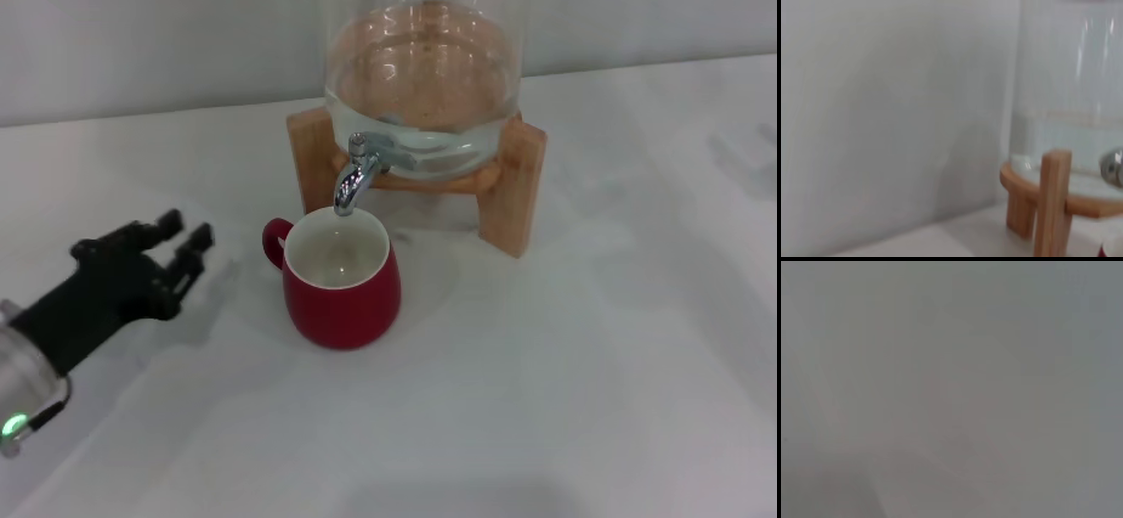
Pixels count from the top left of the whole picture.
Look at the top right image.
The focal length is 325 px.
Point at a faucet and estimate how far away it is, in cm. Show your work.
Pixel: (1115, 167)
Opposite edges: (1111, 150), (1111, 184)
Size in the image = 184 - 150 = 34 px
Real size ≈ 2.7 cm
Distance = focal length × real size / size in the image = 325 × 2.7 / 34 = 25.8 cm
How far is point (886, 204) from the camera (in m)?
0.389
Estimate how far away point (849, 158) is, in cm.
34.6
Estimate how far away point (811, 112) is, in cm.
31.2
